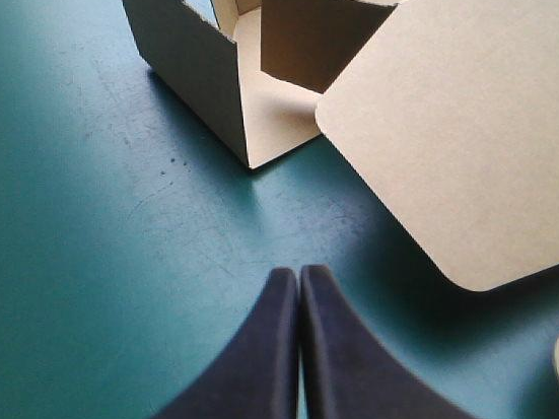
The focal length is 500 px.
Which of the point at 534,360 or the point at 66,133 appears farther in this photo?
the point at 66,133

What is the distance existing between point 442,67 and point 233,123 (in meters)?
0.141

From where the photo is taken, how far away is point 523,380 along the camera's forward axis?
25.1cm

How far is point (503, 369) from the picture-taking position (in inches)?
10.05

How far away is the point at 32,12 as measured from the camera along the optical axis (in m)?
0.533

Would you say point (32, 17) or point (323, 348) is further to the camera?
point (32, 17)

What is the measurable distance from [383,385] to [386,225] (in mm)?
249

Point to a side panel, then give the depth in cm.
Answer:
(190,54), 35.3 cm

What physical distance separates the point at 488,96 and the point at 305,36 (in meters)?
0.144

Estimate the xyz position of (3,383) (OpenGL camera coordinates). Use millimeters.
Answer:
(-143, -90, -275)

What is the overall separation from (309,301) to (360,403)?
1.28 inches

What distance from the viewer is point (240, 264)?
308mm

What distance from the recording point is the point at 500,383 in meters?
0.251

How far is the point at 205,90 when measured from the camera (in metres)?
0.360

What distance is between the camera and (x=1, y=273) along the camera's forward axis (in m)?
0.320

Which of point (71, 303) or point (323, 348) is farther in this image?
point (71, 303)

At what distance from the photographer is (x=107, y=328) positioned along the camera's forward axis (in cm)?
29.0

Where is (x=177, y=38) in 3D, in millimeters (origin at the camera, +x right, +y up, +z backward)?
(-75, 125, -361)
